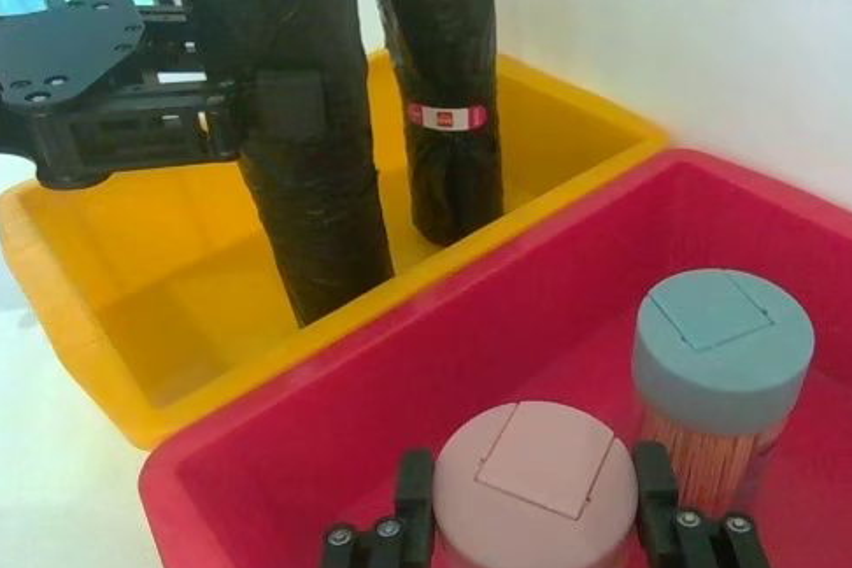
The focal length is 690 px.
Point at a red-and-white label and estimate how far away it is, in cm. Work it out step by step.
Location: (428, 118)
Opposite edges: (409, 116), (486, 119)
Span in pixels = √((486 − 409)² + (119 − 116)²) = 77 px
Actual span ≈ 3.4 cm
Depth = focal length × actual span ÷ span in pixels = 690 × 3.4 ÷ 77 = 30.5 cm
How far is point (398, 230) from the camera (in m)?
0.35
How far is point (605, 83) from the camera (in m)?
0.32
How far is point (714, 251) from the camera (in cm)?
28.6
